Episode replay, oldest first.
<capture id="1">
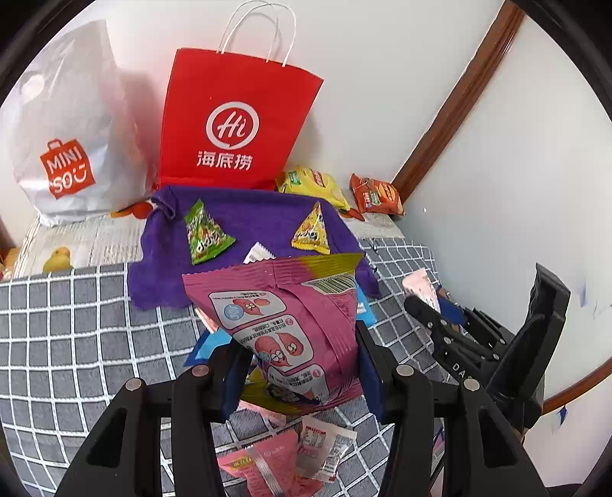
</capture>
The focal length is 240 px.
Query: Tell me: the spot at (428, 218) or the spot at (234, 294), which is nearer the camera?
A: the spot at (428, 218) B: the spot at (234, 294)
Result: B
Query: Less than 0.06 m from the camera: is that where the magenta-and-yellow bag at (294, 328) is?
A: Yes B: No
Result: B
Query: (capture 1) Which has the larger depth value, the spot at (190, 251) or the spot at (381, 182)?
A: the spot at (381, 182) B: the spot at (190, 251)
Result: A
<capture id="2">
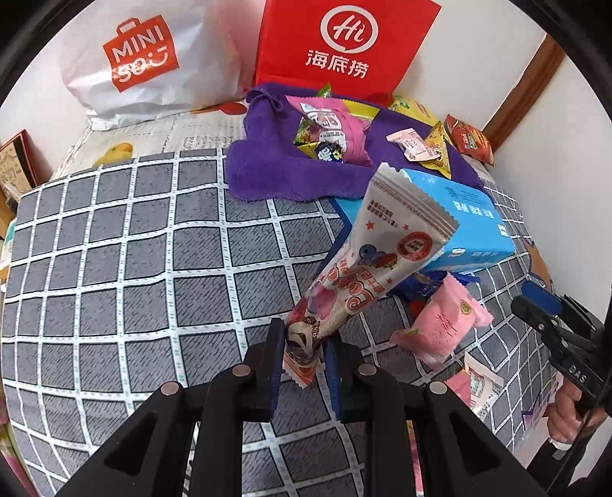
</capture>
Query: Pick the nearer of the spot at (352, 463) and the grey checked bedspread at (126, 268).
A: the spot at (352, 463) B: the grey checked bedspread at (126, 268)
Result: A
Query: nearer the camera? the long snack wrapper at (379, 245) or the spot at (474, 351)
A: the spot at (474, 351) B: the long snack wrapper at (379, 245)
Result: B
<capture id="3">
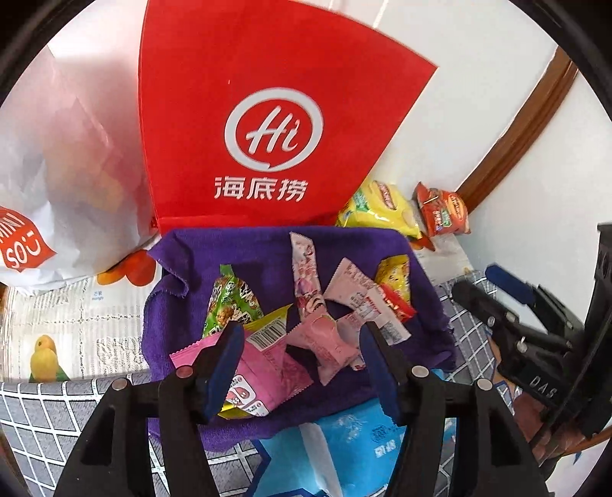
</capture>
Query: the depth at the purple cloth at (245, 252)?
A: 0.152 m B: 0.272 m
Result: B
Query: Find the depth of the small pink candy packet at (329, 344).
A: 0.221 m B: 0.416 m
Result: A
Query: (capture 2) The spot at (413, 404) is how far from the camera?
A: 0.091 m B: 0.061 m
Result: B
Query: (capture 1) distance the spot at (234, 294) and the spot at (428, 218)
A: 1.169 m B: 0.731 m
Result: B
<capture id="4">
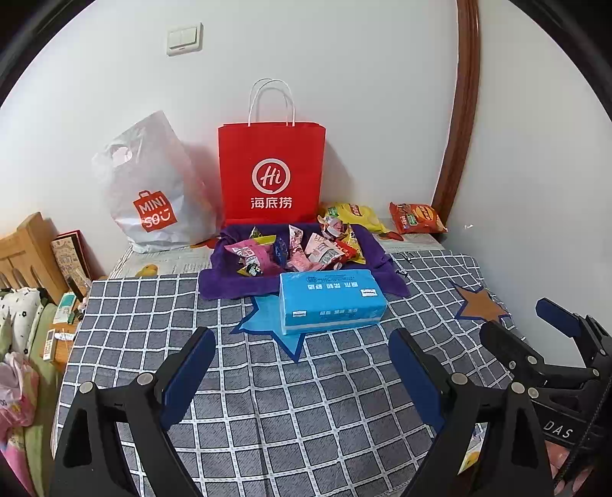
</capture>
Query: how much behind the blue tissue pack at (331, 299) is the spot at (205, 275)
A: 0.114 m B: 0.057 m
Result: B
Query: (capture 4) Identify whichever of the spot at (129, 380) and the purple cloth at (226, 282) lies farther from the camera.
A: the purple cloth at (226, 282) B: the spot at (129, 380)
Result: A
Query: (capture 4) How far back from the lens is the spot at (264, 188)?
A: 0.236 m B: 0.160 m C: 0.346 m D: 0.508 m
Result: D
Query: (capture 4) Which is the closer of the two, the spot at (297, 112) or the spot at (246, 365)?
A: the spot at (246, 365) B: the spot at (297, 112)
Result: A
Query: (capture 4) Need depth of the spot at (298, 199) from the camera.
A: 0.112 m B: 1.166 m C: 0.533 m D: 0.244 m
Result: C
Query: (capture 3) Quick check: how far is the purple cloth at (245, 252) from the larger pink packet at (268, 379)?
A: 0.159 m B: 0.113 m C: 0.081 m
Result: A
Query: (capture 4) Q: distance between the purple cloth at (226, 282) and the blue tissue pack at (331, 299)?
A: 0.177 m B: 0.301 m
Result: A
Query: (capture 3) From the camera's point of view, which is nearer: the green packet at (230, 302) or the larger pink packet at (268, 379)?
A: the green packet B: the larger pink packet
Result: B
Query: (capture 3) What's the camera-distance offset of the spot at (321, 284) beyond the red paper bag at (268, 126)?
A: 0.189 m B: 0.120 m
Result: B
